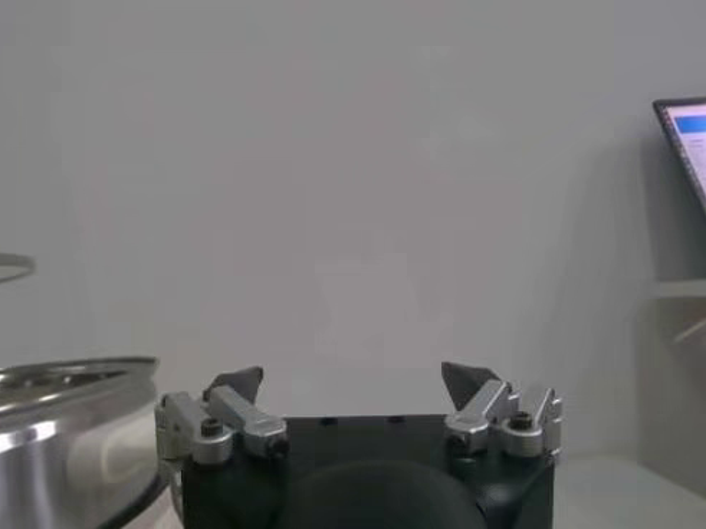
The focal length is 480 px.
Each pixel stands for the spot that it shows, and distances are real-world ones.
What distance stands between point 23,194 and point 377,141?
17.99 inches

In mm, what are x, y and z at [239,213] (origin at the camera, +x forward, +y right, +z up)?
(604, -145, 65)

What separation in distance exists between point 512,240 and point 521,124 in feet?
0.514

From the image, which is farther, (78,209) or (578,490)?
(78,209)

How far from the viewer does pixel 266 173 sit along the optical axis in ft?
1.990

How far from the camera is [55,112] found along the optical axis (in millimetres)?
595

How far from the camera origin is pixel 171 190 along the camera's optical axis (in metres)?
0.602

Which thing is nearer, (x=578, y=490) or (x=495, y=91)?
(x=578, y=490)

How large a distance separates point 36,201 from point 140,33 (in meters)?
0.253

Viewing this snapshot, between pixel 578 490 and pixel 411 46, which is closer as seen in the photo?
pixel 578 490

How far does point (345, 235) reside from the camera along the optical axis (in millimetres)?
607

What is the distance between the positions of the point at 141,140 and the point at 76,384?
33.0cm

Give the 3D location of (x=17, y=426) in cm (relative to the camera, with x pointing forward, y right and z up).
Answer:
(19.4, -14.2, -6.9)

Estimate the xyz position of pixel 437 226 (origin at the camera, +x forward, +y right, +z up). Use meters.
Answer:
(0.617, 0.109, 0.049)

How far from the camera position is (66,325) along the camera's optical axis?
1.917 feet

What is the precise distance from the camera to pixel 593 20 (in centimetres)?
65.8

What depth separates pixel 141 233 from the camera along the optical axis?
597 mm

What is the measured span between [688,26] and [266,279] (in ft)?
2.235

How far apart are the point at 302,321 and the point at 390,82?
33.1cm

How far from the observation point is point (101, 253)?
59.2 cm

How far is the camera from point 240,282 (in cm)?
59.9
